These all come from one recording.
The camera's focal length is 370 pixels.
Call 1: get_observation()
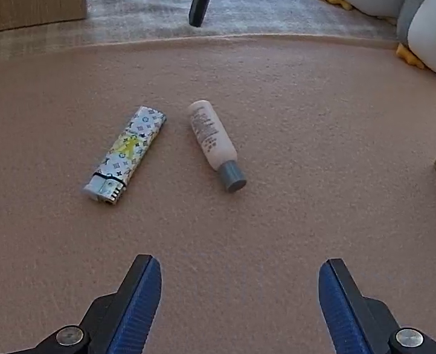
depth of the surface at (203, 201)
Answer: About 9.9 inches.
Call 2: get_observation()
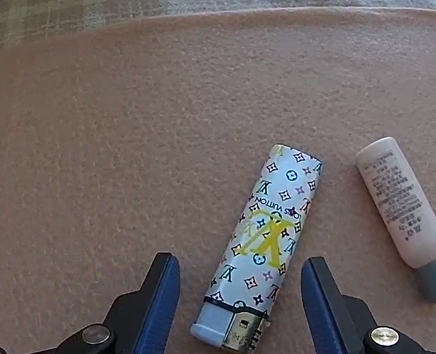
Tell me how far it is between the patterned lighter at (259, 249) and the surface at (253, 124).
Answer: About 2.3 inches.
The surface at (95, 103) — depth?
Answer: About 6.4 inches.
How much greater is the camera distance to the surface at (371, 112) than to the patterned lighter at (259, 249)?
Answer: About 1.7 inches.
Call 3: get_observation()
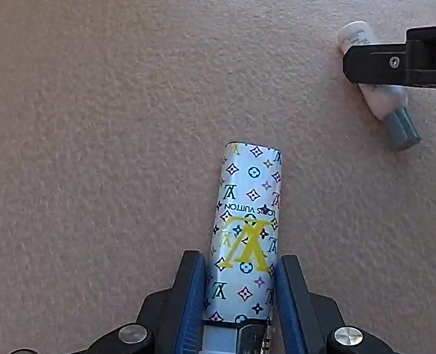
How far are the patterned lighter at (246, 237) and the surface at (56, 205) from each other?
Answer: About 2.8 inches.
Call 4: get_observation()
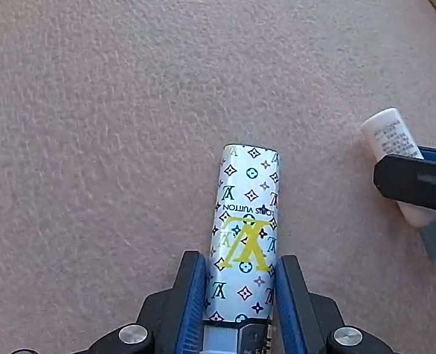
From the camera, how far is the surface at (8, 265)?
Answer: About 4.4 inches.
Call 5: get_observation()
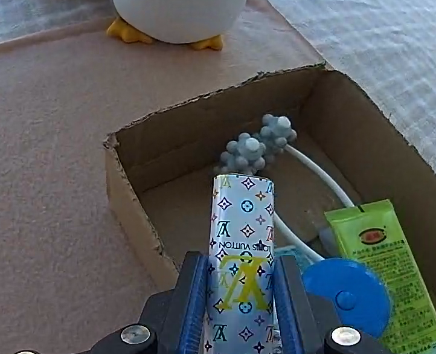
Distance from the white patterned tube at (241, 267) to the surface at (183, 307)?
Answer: About 1.2 inches.
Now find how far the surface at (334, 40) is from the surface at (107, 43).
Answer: About 10.0 inches.
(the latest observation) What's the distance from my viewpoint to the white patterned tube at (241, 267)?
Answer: About 4.7 inches.
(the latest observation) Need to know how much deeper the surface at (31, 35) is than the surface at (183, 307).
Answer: About 7.3 inches.
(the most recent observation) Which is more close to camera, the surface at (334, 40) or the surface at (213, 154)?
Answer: The surface at (213, 154).
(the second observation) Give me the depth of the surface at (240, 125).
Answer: About 6.4 inches.
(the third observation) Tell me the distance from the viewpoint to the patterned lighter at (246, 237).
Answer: About 5.0 inches.
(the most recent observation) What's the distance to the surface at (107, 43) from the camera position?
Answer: About 11.7 inches.
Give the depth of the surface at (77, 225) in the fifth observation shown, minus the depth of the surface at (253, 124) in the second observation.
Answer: 1.8 inches.
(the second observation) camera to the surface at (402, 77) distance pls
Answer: About 7.3 inches.
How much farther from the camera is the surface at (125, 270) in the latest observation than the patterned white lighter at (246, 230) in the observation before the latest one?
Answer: 2.9 inches.
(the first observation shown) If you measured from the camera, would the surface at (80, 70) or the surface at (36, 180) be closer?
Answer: The surface at (36, 180).
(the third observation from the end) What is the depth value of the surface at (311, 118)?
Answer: About 6.6 inches.
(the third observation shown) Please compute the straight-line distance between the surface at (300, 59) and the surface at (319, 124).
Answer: About 1.6 inches.
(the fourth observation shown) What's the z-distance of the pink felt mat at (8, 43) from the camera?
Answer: About 5.7 inches.
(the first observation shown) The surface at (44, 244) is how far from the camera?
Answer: About 8.4 inches.
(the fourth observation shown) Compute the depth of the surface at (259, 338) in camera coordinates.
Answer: About 4.5 inches.
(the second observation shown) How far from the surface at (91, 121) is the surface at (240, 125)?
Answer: About 2.6 inches.
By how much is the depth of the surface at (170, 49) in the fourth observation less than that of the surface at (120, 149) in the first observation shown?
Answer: 3.3 inches.
